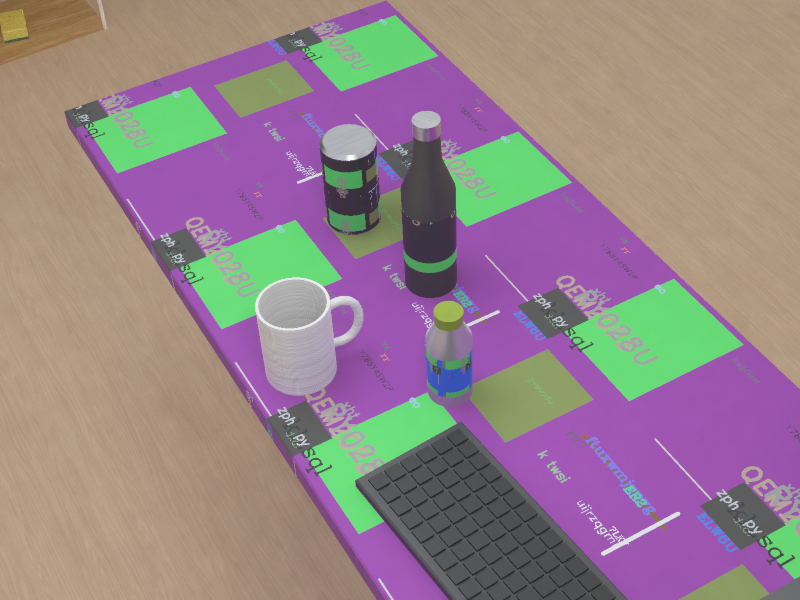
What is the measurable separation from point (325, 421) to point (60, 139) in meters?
1.75

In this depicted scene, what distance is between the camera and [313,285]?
139.6 cm

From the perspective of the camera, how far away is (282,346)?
136.5cm

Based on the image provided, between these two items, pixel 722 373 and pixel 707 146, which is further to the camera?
pixel 707 146

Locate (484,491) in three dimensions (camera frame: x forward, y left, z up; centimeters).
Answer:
(129.8, -8.3, -18.7)

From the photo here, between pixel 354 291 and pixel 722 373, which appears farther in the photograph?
pixel 354 291

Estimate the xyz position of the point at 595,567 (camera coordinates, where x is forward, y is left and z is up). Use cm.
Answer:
(123.5, -18.2, -24.9)

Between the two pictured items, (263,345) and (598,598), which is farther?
(263,345)

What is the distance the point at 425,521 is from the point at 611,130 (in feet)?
5.77

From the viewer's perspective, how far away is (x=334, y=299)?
139.3 cm

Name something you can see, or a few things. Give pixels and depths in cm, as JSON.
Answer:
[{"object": "bottle", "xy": [449, 356], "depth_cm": 134.2}, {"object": "mug", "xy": [304, 347], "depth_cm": 136.7}]

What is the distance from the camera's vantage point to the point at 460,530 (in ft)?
4.16

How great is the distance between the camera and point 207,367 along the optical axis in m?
2.43

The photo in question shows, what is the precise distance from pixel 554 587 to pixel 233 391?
4.120 ft

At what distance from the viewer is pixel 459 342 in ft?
4.39

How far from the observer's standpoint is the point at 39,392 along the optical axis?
7.893 ft

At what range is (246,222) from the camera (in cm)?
161.8

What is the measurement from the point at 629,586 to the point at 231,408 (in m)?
1.24
